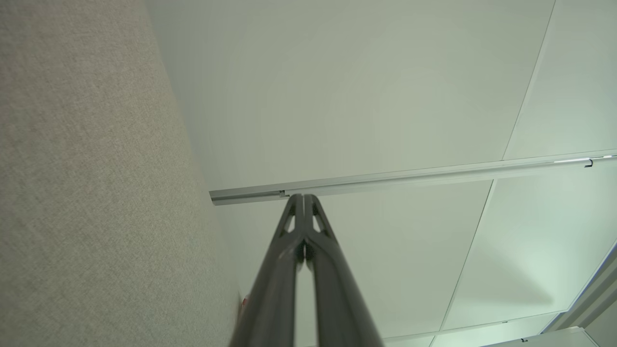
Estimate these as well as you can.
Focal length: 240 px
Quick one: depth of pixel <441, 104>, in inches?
It's roughly 22.5 in from the lens.

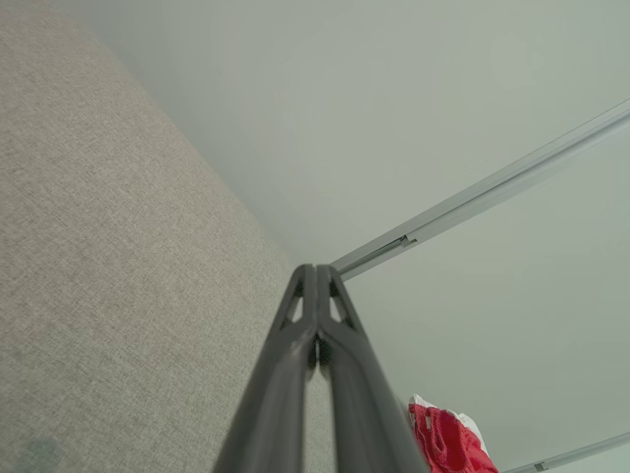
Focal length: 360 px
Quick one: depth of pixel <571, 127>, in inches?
It's roughly 24.1 in from the lens.

